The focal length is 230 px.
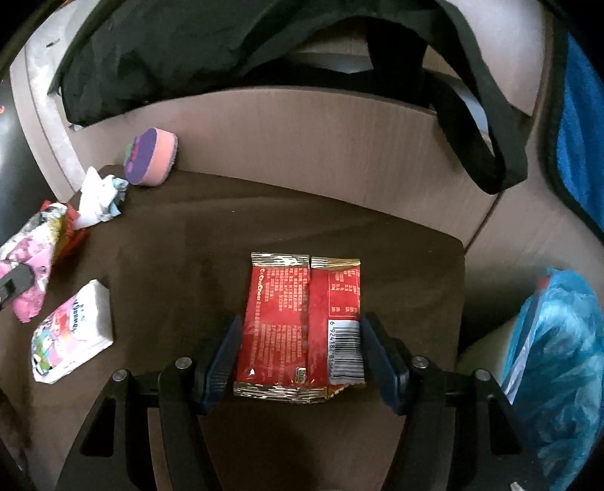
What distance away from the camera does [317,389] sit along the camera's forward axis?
104mm

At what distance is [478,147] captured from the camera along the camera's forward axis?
3.35 inches

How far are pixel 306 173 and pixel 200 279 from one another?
11.9 cm

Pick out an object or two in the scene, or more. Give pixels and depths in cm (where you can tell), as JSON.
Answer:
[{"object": "flat red rectangular snack packet", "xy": [302, 321], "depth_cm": 12.6}, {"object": "blue towel", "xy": [581, 124]}, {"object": "blue plastic-lined trash bin", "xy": [558, 358]}]

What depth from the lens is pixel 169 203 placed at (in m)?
0.21

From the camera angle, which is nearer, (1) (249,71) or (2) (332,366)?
(2) (332,366)

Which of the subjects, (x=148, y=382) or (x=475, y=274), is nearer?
(x=148, y=382)

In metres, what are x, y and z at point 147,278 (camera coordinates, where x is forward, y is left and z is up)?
(0.154, 0.121, -0.017)

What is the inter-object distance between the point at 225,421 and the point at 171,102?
0.920 feet

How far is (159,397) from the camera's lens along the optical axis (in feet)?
0.17

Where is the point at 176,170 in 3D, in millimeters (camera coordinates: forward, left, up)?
(251, 158, 109)

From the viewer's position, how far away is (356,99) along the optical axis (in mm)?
122

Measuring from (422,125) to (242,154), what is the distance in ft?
0.52

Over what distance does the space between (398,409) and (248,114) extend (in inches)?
8.38

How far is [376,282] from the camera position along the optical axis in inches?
5.69

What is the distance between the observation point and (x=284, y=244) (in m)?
0.17

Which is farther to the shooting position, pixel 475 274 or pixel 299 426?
pixel 475 274

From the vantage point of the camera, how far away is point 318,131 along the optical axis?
0.15 m
